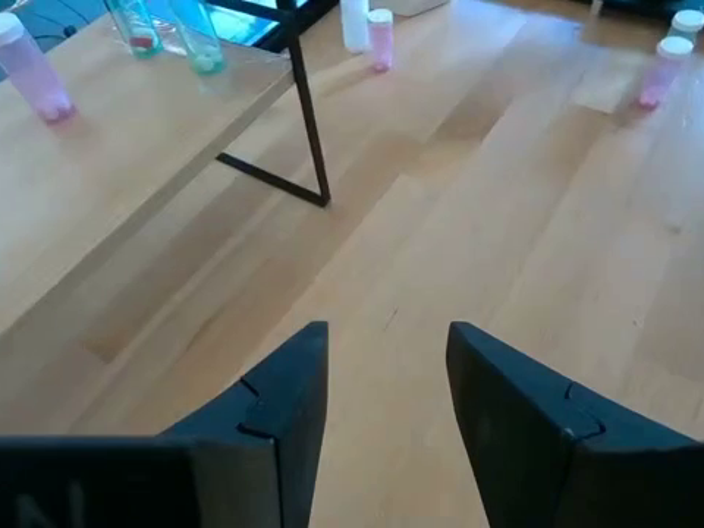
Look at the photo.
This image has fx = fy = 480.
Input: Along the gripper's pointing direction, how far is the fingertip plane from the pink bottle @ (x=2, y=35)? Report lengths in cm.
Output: 20.5
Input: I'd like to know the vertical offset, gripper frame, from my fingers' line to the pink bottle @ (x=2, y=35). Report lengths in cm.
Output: 9.0 up
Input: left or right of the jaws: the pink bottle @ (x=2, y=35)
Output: left
